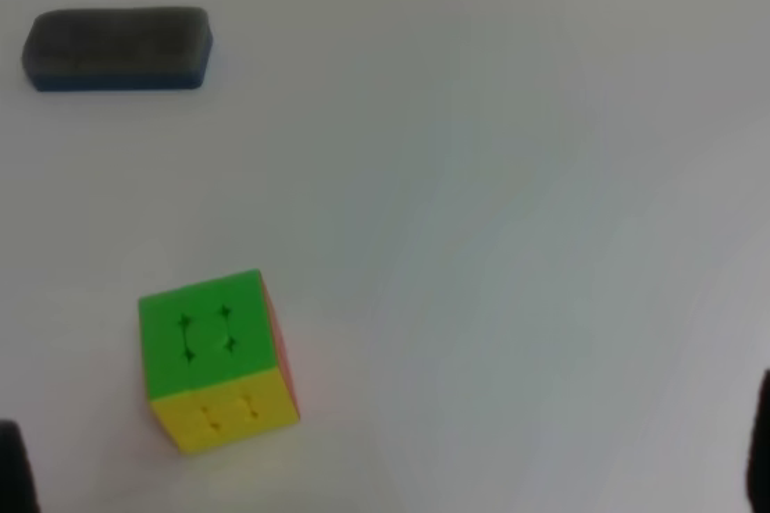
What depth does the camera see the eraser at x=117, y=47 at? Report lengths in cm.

Somewhere near 54.3 centimetres.

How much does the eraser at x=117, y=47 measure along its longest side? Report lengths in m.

My estimate is 0.116 metres.

